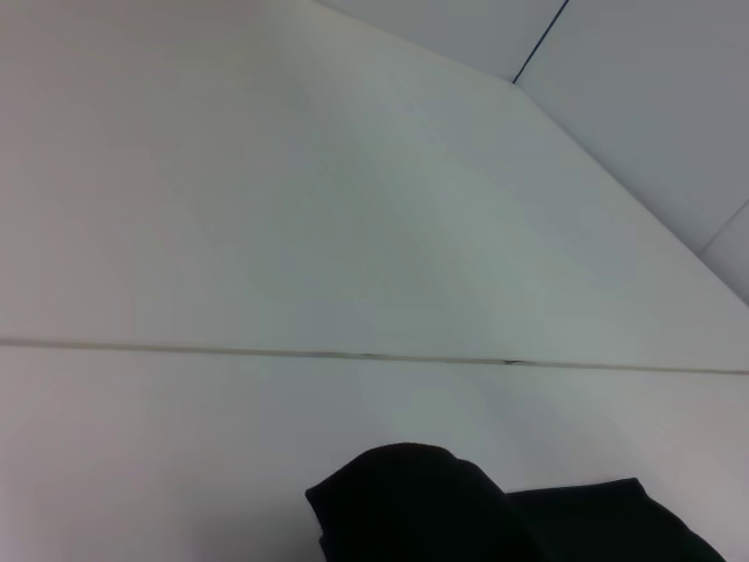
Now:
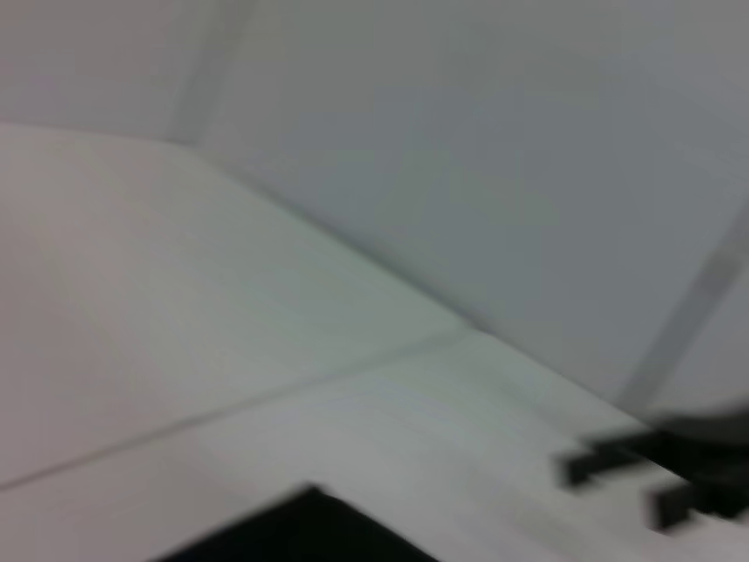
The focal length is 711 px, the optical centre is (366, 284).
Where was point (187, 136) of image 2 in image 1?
[505, 67]
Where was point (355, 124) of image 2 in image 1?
[702, 86]
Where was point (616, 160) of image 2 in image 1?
out of view
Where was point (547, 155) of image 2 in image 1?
out of view
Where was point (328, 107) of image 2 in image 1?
[675, 61]
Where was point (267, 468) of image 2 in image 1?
[541, 425]
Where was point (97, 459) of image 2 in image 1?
[377, 351]
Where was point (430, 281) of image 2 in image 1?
[741, 286]
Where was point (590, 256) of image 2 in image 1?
out of view
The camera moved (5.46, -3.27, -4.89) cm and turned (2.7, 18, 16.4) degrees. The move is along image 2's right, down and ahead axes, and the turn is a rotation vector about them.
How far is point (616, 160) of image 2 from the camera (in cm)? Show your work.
Same point in image 1: out of view, so can't triangulate
Estimated depth ~ 77.5 cm
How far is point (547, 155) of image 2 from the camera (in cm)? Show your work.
Same point in image 1: out of view, so can't triangulate
Estimated depth ~ 81.3 cm
